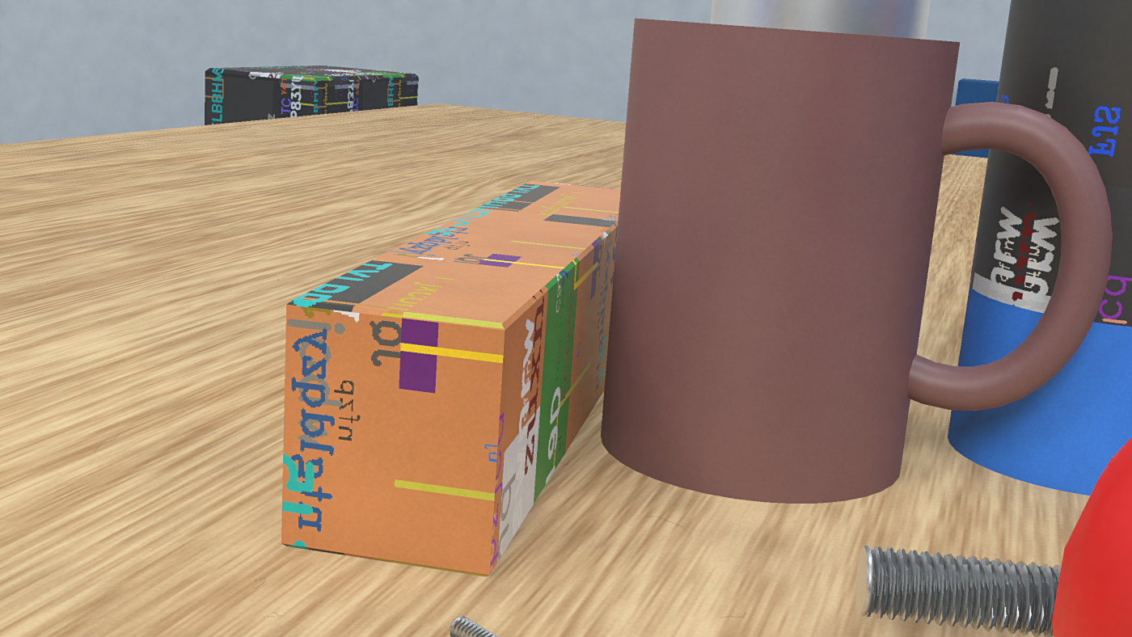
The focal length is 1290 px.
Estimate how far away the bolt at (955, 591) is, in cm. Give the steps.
Physical span ≈ 1.1 cm
Edge pixels: (952, 625), (960, 555)
Apparent span = √((960 − 952)² + (625 − 555)²) = 70 px
Distance = focal length × physical span ÷ apparent span = 1290 × 1.1 ÷ 70 = 20.3 cm
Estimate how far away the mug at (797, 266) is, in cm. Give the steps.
Physical span ≈ 10.4 cm
Edge pixels: (615, 252), (1103, 291)
Apparent span = √((1103 − 615)² + (291 − 252)²) = 490 px
Distance = focal length × physical span ÷ apparent span = 1290 × 10.4 ÷ 490 = 27.4 cm
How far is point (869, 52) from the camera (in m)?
0.254
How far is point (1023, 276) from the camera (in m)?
0.294
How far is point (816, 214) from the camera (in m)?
0.260
